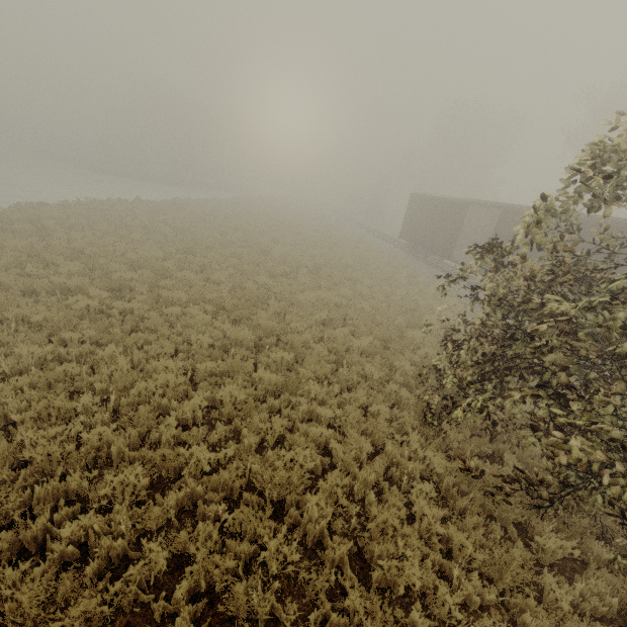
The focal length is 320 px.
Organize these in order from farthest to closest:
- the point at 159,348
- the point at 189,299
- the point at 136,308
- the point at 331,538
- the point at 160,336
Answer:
the point at 189,299 → the point at 136,308 → the point at 160,336 → the point at 159,348 → the point at 331,538

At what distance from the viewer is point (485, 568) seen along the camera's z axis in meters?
4.48

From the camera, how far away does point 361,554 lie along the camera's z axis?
15.5 ft

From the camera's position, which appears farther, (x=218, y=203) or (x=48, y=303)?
(x=218, y=203)

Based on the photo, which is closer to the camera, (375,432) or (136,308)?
(375,432)

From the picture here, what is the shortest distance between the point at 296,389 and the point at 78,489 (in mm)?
4136

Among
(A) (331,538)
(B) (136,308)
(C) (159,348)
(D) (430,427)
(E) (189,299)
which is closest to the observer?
(A) (331,538)

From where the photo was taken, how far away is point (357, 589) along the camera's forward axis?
423 cm

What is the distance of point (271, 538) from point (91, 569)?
2110 mm

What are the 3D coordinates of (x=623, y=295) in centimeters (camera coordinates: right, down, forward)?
(418, -24, 432)

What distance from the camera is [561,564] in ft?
16.8

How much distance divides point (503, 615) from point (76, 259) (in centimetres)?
1568

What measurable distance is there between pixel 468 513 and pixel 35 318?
403 inches

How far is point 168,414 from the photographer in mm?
6587

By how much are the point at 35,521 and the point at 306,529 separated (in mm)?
3453

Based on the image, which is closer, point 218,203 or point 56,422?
point 56,422

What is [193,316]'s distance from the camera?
34.2 feet

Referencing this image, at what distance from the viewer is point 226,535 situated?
15.2ft

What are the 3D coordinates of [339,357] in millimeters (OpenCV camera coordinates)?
(762, 1294, 9537)

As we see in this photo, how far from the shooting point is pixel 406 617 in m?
4.12
